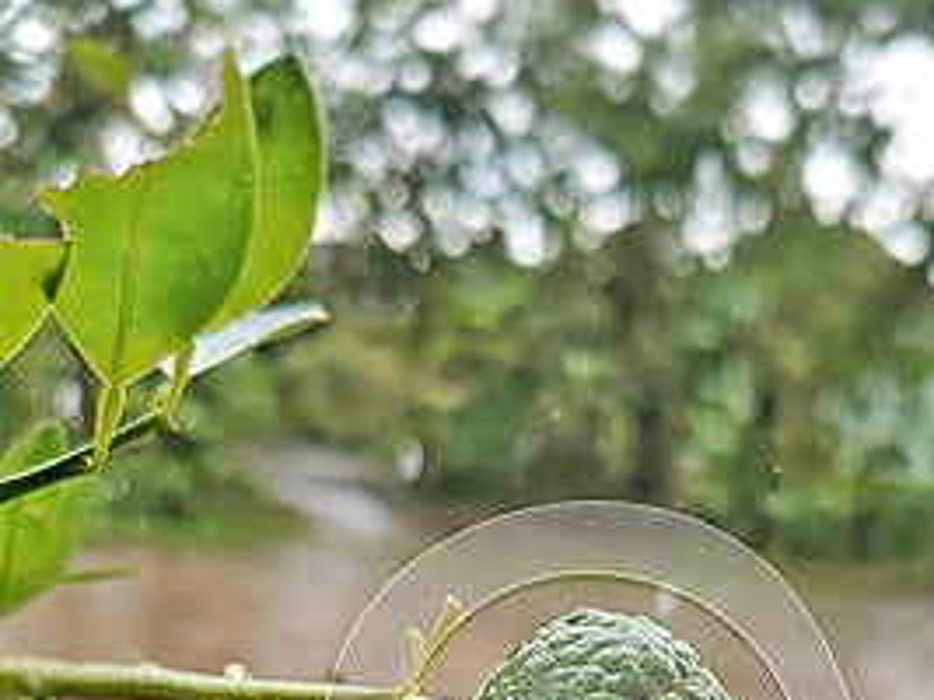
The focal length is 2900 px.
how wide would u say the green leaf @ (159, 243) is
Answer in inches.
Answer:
1.3
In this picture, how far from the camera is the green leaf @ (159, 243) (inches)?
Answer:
17.7
